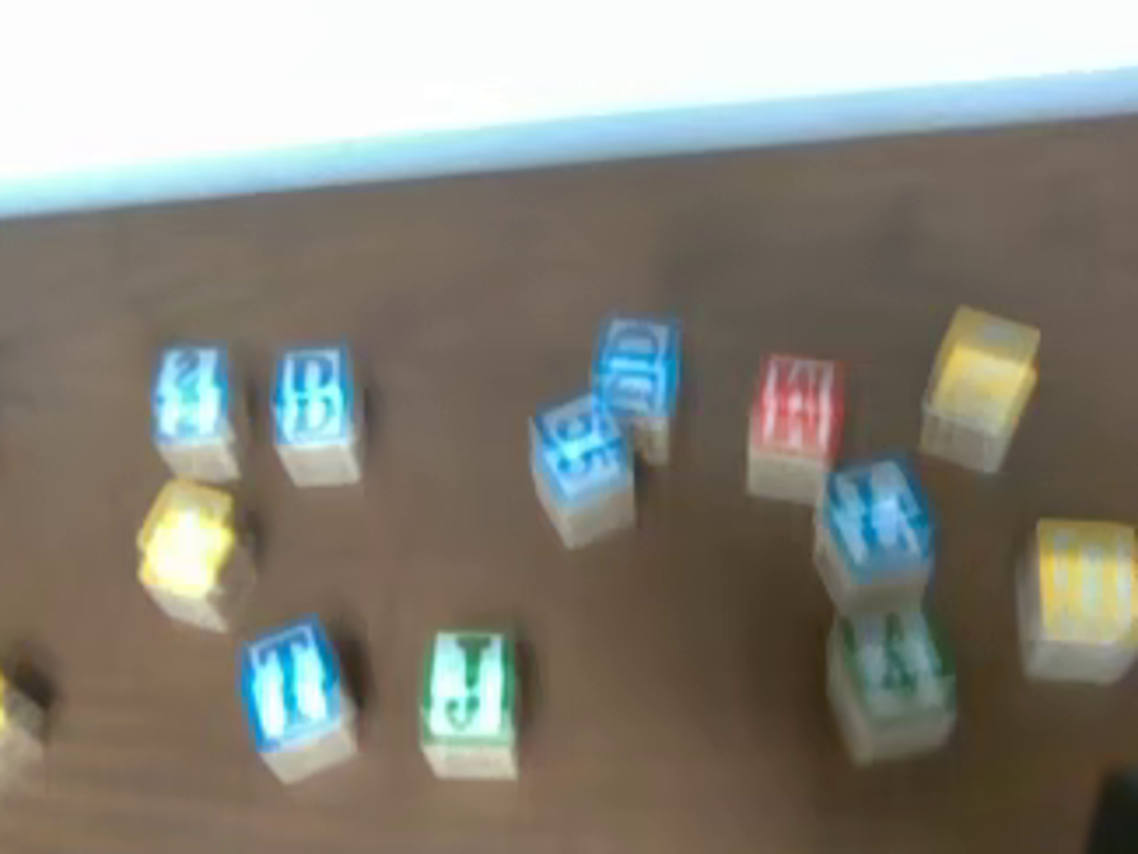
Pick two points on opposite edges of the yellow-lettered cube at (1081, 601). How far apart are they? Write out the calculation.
Real span ~ 5.5 cm
Edges: (1081, 523), (1081, 680)
Span in the image = 680 - 523 = 157 px
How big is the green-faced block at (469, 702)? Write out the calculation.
Real span ~ 4.8 cm
Edges: (469, 631), (469, 775)
Span in the image = 775 - 631 = 144 px
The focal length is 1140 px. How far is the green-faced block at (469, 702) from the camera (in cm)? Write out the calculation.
Distance = focal length * real span / span in the image = 1140 * 4.8 / 144 = 38.0 cm
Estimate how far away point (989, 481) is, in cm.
42.6
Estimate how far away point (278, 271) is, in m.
0.547
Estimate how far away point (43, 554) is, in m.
0.473
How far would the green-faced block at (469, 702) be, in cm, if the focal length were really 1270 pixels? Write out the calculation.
Distance = focal length * real span / span in the image = 1270 * 4.8 / 144 = 42.3 cm
